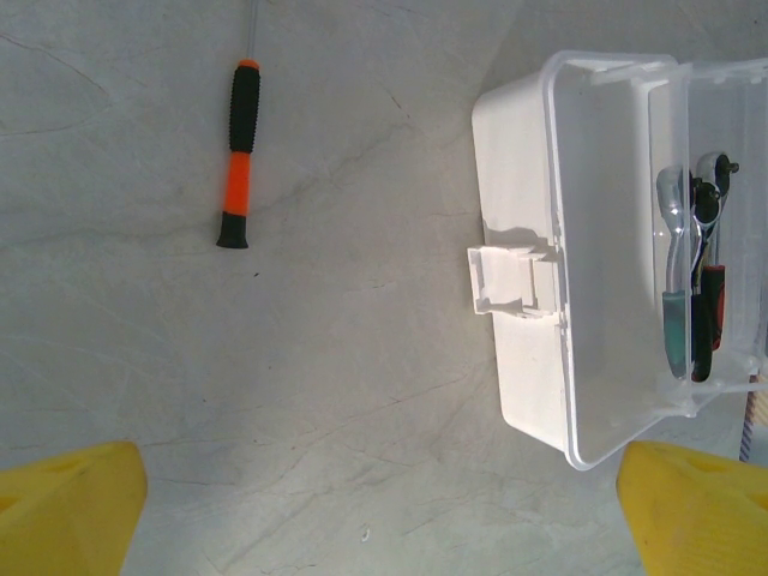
<question>Which direction of camera yaw, right or left, would bring the orange-and-black screwdriver at pixel (237, 157) closer to the middle of the image? Return JSON.</question>
<answer>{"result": "left"}</answer>
<question>Answer true or false: in the wrist camera view, the gripper is to the left of the orange-and-black screwdriver at pixel (237, 157). Return JSON.</question>
<answer>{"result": "false"}</answer>
